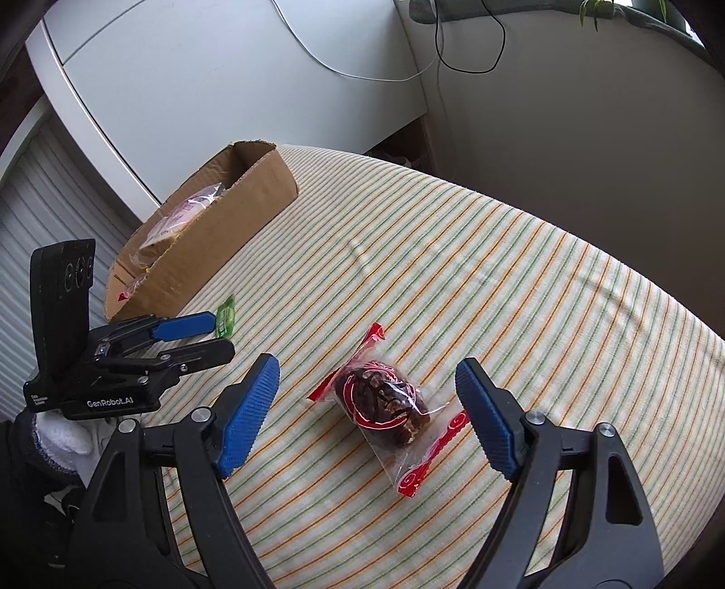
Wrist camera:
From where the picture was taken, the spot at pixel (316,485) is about 0.12 meters away.
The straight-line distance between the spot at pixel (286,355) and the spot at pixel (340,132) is 0.48 meters.
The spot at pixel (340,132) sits 0.50 meters from the camera.
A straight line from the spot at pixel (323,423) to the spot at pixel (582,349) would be 0.15 meters long.
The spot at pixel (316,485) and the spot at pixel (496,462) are 0.11 meters apart.
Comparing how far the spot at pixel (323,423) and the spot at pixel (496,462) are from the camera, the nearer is the spot at pixel (496,462).
